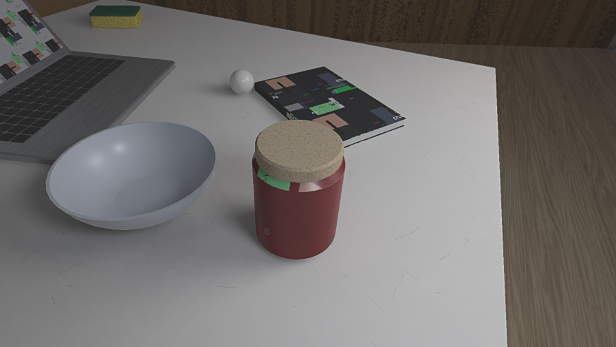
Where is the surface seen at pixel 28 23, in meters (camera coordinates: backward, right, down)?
(-0.629, -0.479, -0.257)

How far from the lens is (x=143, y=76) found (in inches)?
24.42

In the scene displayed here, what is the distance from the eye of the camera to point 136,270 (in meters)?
0.342

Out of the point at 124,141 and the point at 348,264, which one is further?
the point at 124,141

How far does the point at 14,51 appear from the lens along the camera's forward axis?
593 millimetres

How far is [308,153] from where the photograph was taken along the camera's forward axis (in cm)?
30.4

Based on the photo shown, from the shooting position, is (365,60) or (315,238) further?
(365,60)

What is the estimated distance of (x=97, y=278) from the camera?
0.333m

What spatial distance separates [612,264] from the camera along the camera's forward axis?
4.969 feet

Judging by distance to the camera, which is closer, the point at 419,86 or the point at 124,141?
the point at 124,141

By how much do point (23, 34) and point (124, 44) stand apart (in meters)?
0.174

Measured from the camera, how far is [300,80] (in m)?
0.637

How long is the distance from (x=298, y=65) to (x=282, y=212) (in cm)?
47.3

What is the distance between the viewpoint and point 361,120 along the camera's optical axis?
54.2cm

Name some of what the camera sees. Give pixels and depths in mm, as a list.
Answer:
- book (330, 104): 576 mm
- jar (297, 187): 298 mm
- laptop (61, 87): 575 mm
- sponge (116, 16): 807 mm

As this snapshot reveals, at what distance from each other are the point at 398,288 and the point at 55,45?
0.715m

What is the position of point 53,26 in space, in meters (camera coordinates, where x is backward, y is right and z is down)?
(-0.812, -0.562, -0.325)

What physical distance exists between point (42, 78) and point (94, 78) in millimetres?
78
